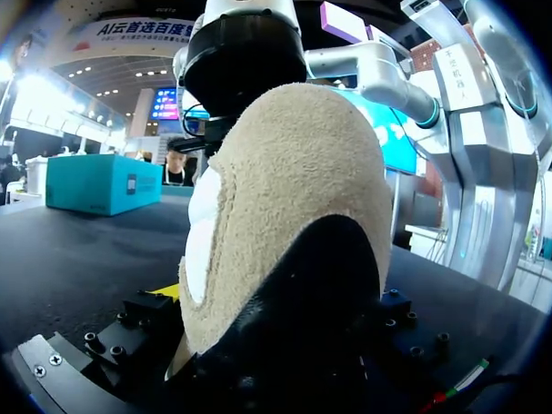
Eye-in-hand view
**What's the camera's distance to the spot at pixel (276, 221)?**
2.5 in

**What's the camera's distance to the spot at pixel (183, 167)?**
58.5 in

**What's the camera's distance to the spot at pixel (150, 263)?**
6.8 in

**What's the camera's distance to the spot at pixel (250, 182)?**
2.6 in

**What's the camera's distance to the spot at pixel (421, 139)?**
19.2 in

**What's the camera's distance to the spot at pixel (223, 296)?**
2.3 in

